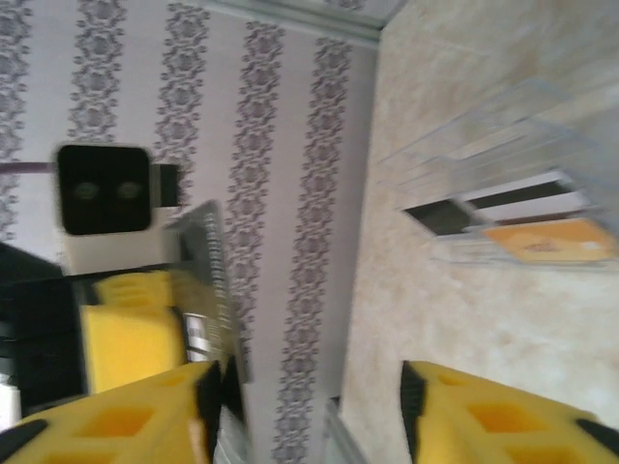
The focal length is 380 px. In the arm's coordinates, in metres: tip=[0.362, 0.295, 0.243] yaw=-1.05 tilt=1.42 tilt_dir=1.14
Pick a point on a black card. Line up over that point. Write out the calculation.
Black card: at (498, 201)
Going straight down, the gripper lands at: (312, 379)
Gap right in the picture ≈ -0.090 m, after correcting for the viewing angle (in raw pixels, the point is right of the landing spot)
Gap up in the picture ≈ 0.135 m
Picture right, in the arm's axes = (cos(yaw), sin(yaw)) = (cos(-1.05), sin(-1.05)) = (0.498, -0.867)
Picture up, in the arm's axes = (-sin(yaw), cos(yaw)) = (0.867, 0.498)
Move = gap right × picture right + gap up × picture up = -0.090 × (0.498, -0.867) + 0.135 × (0.867, 0.498) = (0.072, 0.145) m
Target = tip + move = (0.362, 0.295) + (0.072, 0.145) = (0.434, 0.440) m
Length of the move = √(0.072² + 0.145²) = 0.162 m
Lined up already (within 0.02 m)? 0.162 ≥ 0.02, so no
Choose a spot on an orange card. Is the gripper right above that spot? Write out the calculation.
Orange card: at (547, 242)
Going straight down, the gripper lands at: (312, 379)
Gap right in the picture ≈ -0.086 m, after correcting for the viewing angle (in raw pixels, the point is right of the landing spot)
Gap up in the picture ≈ 0.105 m
Picture right, in the arm's axes = (cos(yaw), sin(yaw)) = (cos(-1.05), sin(-1.05)) = (0.498, -0.867)
Picture up, in the arm's axes = (-sin(yaw), cos(yaw)) = (0.867, 0.498)
Move = gap right × picture right + gap up × picture up = -0.086 × (0.498, -0.867) + 0.105 × (0.867, 0.498) = (0.048, 0.127) m
Target = tip + move = (0.362, 0.295) + (0.048, 0.127) = (0.410, 0.422) m
Length of the move = √(0.048² + 0.127²) = 0.136 m
Lined up (within 0.02 m)? 0.136 ≥ 0.02, so no
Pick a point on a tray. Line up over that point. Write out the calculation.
Tray: at (455, 155)
Going straight down, the gripper lands at: (312, 379)
Gap right in the picture ≈ -0.189 m, after correcting for the viewing angle (in raw pixels, the point is right of the landing spot)
Gap up in the picture ≈ 0.270 m
Picture right, in the arm's axes = (cos(yaw), sin(yaw)) = (cos(-1.05), sin(-1.05)) = (0.498, -0.867)
Picture up, in the arm's axes = (-sin(yaw), cos(yaw)) = (0.867, 0.498)
Move = gap right × picture right + gap up × picture up = -0.189 × (0.498, -0.867) + 0.270 × (0.867, 0.498) = (0.140, 0.298) m
Target = tip + move = (0.362, 0.295) + (0.140, 0.298) = (0.502, 0.593) m
Length of the move = √(0.140² + 0.298²) = 0.329 m
Lined up already (within 0.02 m)? 0.329 ≥ 0.02, so no
